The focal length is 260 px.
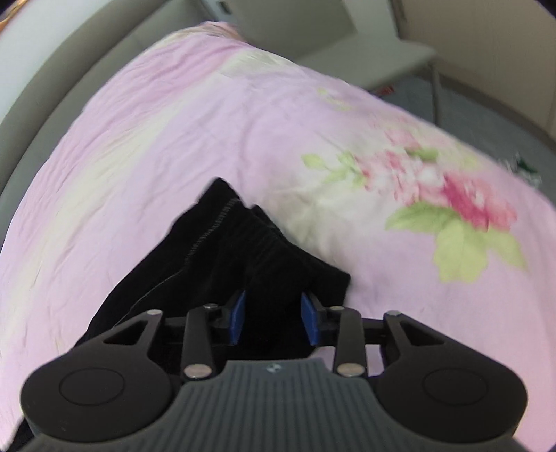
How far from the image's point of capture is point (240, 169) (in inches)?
10.71

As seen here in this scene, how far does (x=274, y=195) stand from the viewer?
23.5 centimetres

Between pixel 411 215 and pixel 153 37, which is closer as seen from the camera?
pixel 411 215

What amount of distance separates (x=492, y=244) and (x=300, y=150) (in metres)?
0.191

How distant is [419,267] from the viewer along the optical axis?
0.145 meters

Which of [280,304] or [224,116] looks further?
[224,116]

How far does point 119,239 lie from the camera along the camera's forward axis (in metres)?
0.315

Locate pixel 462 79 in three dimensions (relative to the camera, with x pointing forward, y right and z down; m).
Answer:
(0.845, 0.902, -0.755)

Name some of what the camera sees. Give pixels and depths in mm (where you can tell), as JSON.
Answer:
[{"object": "pants", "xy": [264, 250]}, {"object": "pink floral bedsheet", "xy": [313, 139], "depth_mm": 246}]

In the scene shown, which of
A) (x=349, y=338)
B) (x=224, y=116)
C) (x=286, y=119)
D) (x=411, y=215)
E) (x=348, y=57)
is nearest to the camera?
(x=349, y=338)

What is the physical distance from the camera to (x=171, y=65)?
0.583 m

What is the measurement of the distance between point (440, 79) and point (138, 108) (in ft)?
4.476

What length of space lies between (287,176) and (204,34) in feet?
2.453

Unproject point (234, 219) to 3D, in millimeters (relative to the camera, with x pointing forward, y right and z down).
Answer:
(169, -28, -10)

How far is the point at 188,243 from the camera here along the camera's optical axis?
17.7 cm

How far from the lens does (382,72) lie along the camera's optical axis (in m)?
0.544

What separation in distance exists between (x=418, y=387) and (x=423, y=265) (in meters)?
0.116

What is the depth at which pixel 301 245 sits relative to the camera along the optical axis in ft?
0.642
